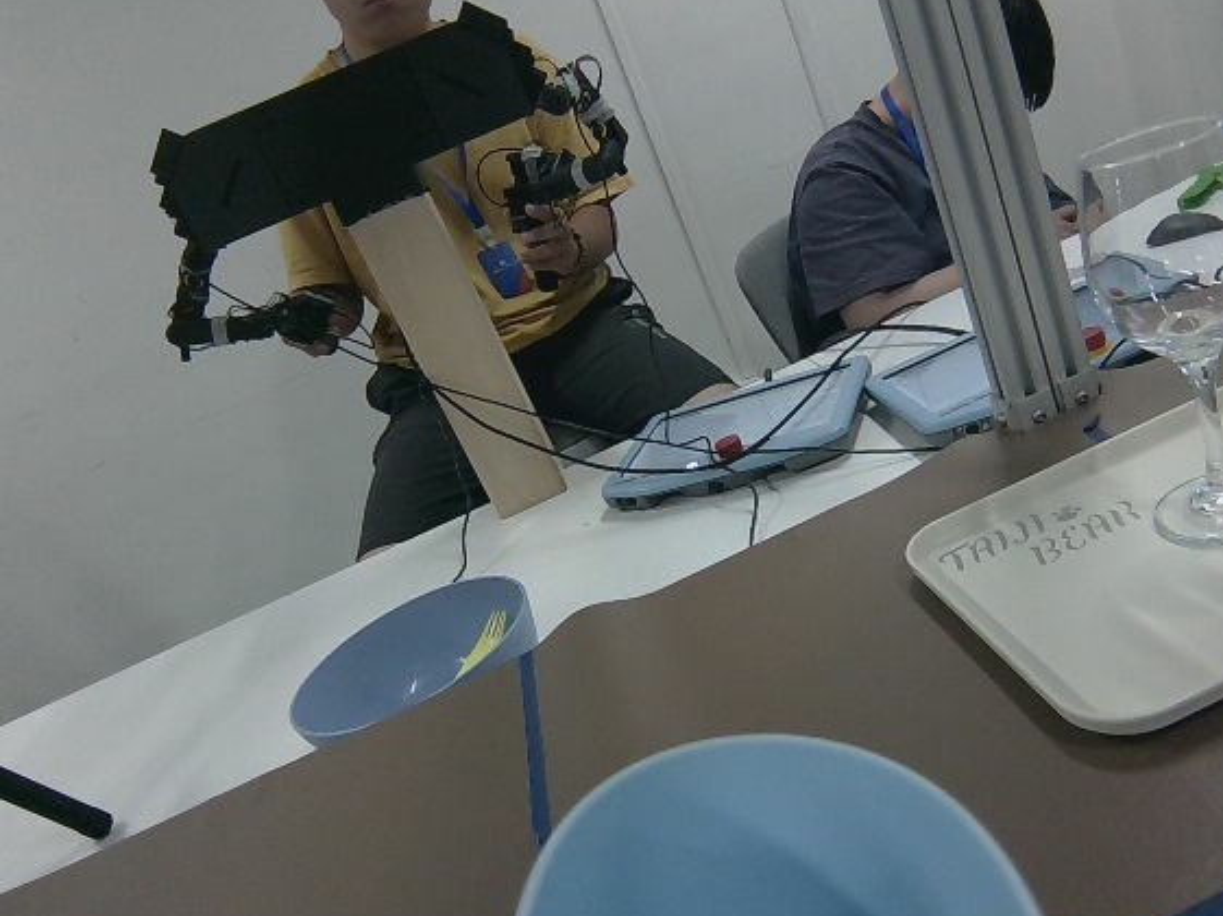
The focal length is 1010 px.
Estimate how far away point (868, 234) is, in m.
1.525
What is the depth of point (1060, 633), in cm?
48.6
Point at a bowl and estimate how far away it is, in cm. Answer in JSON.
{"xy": [404, 657], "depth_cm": 85.3}
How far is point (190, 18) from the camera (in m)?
2.137
